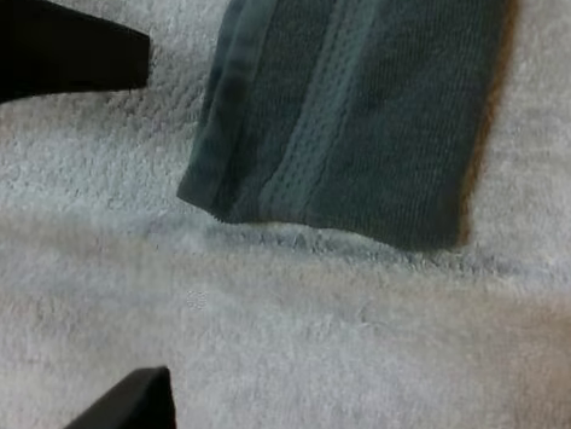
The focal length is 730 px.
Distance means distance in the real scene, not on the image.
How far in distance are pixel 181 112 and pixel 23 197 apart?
0.360 feet

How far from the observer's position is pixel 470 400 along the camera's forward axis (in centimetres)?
32.1

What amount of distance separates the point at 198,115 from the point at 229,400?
0.494 ft

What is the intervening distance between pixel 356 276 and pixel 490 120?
9.7cm

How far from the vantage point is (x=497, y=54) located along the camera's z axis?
34.0 cm

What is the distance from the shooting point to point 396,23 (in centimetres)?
36.0

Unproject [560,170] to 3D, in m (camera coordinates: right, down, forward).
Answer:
(0.122, -0.019, 0.321)

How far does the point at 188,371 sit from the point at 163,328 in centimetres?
2.7

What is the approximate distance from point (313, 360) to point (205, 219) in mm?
94

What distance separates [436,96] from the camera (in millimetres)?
346

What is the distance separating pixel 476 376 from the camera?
12.68 inches

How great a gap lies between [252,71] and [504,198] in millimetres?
147

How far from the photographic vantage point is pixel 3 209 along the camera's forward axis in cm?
44.1

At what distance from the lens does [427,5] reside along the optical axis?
354mm

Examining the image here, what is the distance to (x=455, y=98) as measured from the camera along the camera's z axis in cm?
34.2

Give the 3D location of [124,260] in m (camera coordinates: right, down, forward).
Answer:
(-0.086, 0.025, 0.405)

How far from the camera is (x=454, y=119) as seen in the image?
341mm

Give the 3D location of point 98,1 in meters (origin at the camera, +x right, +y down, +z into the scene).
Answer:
(-0.110, -0.125, 0.441)
